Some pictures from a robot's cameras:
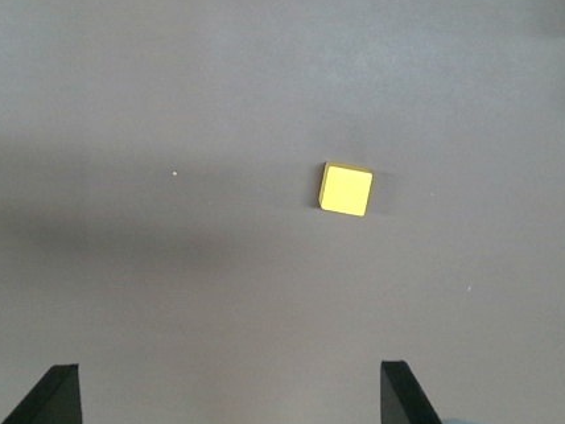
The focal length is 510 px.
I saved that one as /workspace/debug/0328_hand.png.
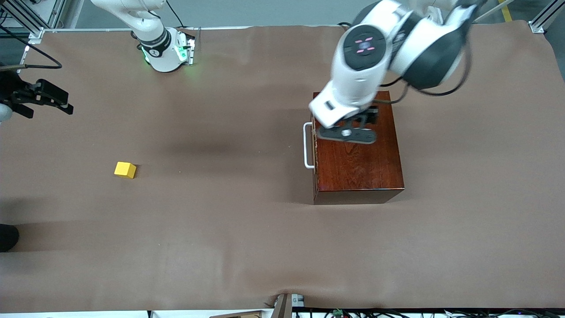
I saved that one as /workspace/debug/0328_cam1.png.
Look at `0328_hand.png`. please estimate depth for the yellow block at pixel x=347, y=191 Estimated at 0.575 metres.
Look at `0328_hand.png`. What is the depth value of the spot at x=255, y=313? Looks like 0.657 metres.
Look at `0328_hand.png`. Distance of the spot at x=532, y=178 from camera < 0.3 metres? no
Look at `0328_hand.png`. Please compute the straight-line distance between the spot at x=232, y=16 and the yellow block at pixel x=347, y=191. Roughly 0.241 metres.
